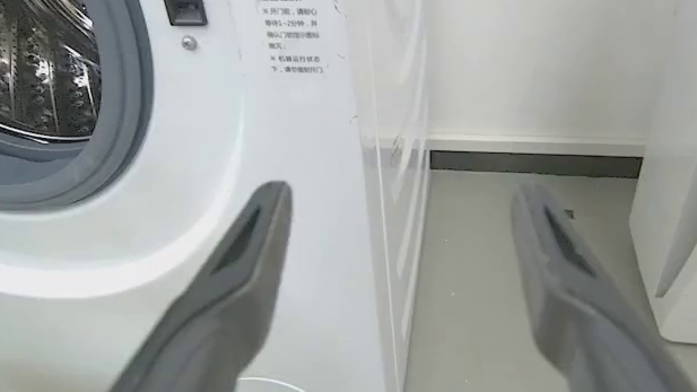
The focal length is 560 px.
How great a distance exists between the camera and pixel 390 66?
1.420 feet

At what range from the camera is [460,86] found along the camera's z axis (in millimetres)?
869

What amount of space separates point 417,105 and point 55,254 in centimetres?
41.0

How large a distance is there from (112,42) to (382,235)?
0.747 ft

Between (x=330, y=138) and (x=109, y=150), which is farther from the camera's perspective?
(x=109, y=150)

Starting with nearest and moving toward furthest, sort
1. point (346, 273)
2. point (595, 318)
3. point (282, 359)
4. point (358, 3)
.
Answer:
point (595, 318), point (358, 3), point (346, 273), point (282, 359)

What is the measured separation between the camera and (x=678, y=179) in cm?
57.3

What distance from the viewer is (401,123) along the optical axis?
53.1 centimetres

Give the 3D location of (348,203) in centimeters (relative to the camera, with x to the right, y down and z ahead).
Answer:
(0.0, 0.5, 36.5)

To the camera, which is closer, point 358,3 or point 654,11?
point 358,3

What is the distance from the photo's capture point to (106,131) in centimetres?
38.8

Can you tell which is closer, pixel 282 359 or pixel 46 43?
pixel 282 359

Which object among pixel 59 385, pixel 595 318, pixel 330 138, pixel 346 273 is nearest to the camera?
pixel 595 318

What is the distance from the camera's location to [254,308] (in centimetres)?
8.9

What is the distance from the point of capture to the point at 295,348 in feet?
1.57

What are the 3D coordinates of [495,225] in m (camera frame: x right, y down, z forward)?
(0.226, 0.045, 0.846)

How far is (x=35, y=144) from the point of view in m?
0.53

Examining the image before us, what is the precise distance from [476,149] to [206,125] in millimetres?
634

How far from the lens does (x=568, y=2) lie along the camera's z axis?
29.28 inches

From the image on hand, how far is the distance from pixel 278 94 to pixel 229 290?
9.81 inches

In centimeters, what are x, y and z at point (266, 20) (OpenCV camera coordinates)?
(-4.4, -9.4, 29.6)

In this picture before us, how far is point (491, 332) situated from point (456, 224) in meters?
0.21

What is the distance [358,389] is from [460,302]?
0.918 ft
